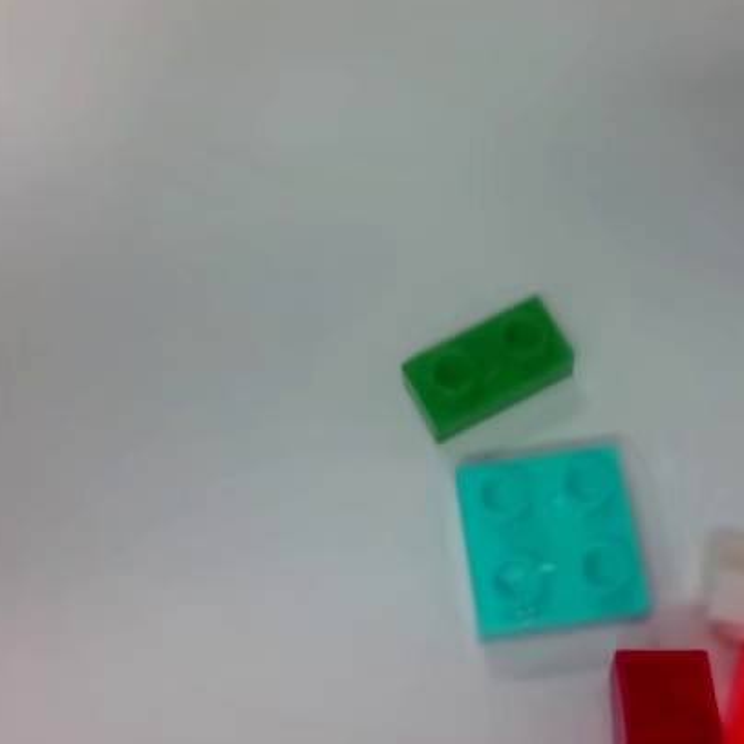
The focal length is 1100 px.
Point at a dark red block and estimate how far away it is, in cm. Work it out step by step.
Location: (662, 715)
Edge pixels: (613, 714), (719, 714)
Span in the image = 719 - 613 = 106 px
Physical span ≈ 1.7 cm
Distance from the camera = focal length · physical span / span in the image = 1100 · 1.7 / 106 = 17.6 cm
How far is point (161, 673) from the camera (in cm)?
20.7
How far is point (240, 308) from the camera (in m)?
0.23
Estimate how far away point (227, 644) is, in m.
0.21
